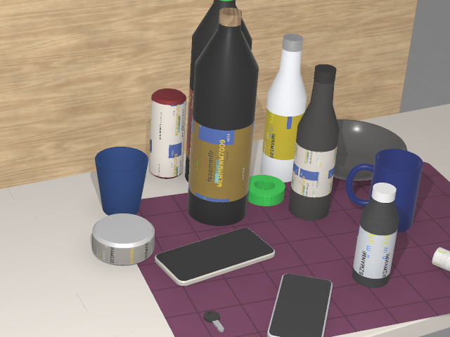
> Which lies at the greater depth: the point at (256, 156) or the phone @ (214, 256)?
The point at (256, 156).
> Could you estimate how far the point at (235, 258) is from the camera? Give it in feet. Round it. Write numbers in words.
Five feet.
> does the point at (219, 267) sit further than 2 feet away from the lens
Yes.
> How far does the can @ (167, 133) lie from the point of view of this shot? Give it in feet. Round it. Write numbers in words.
Five feet.
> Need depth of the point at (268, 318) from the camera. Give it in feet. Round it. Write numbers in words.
Four feet.
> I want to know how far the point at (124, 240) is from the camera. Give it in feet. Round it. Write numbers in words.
Four feet.
